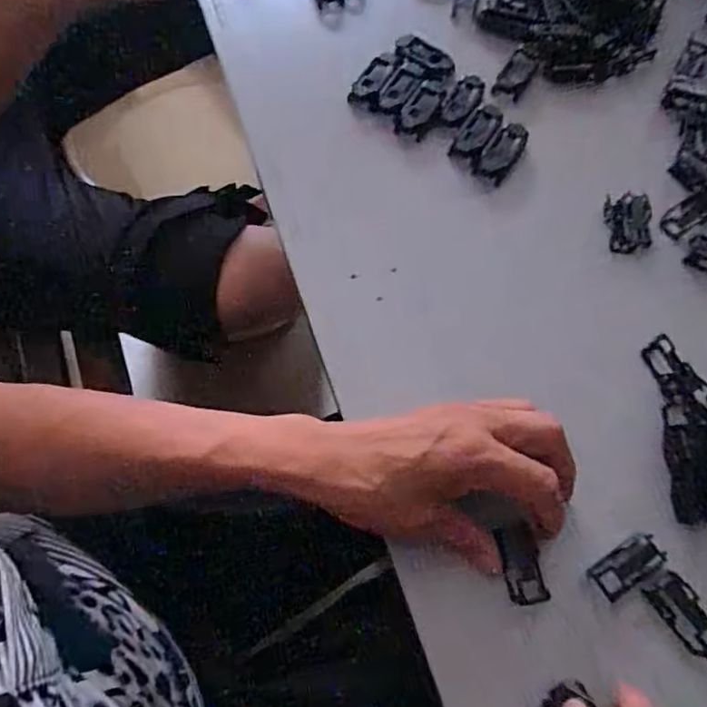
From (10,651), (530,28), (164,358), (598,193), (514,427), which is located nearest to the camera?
(10,651)

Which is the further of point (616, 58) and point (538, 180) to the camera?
point (616, 58)

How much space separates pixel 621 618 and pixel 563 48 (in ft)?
1.344

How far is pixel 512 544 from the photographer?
321 millimetres

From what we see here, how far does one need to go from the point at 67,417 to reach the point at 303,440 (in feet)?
0.418

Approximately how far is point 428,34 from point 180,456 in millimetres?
377

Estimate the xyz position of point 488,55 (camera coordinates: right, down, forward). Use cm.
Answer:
(10.5, -23.2, 46.7)

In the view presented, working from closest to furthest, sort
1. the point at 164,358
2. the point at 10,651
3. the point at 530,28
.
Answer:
the point at 10,651, the point at 530,28, the point at 164,358

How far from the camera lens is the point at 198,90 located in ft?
2.814

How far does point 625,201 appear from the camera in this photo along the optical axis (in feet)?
1.362

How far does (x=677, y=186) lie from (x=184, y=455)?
37.6 cm

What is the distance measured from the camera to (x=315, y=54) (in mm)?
473

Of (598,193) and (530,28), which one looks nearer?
(598,193)

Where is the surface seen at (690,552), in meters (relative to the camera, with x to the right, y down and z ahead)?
(0.190, 0.112, 0.343)

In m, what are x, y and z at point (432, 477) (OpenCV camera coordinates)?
(0.038, 0.060, 0.290)

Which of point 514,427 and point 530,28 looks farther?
point 530,28

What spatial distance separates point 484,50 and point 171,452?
38.5 cm

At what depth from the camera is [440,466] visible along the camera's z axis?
286 millimetres

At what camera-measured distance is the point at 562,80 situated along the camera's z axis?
46.4 centimetres

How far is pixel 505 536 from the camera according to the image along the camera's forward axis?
0.321 m

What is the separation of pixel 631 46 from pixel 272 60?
0.285 meters

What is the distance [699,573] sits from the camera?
1.113ft

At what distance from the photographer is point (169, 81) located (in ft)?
2.746
